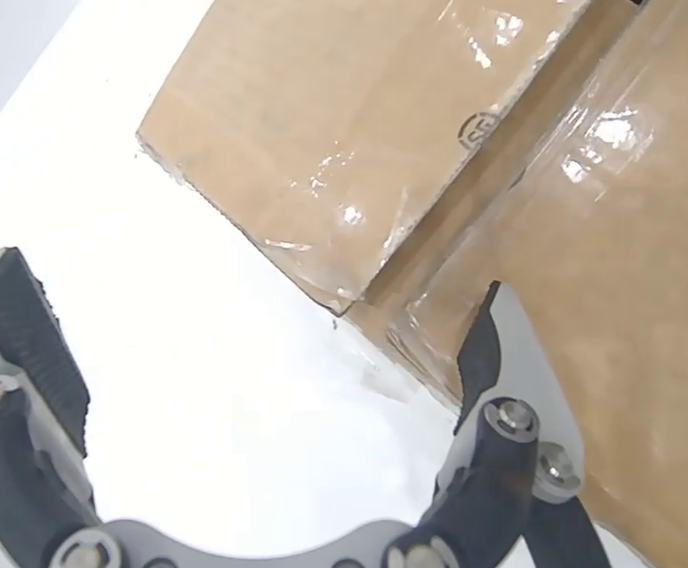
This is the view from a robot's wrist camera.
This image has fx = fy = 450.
### distance from camera to the surface at x=512, y=190? Answer in a sentence.
The distance between the lens and the surface at x=512, y=190 is 131 mm.

### Check whether the surface at x=384, y=42 lies at a greater depth than the surface at x=194, y=554.
Yes

### The surface at x=172, y=491: less than 100 mm from camera?
No

